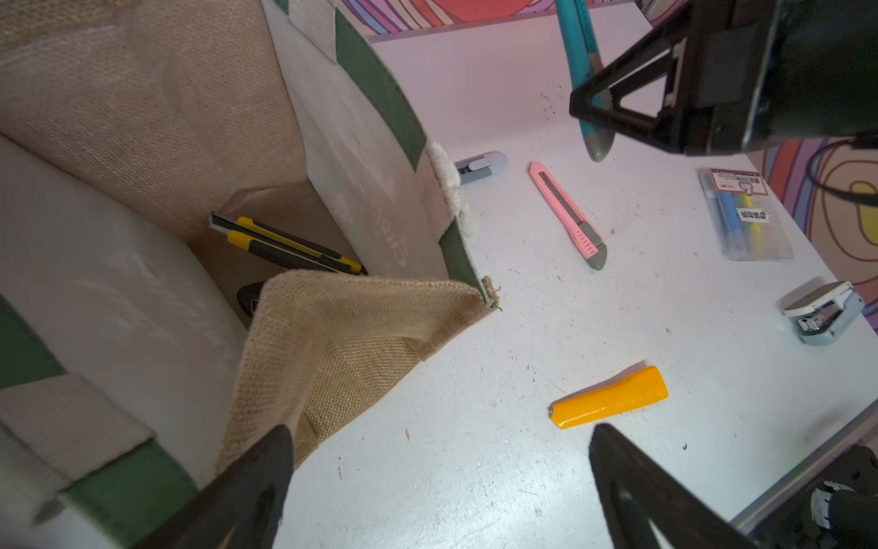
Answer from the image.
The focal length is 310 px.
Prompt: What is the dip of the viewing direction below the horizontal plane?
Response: ~70 degrees.

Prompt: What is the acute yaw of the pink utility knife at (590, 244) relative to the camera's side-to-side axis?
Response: ~62 degrees.

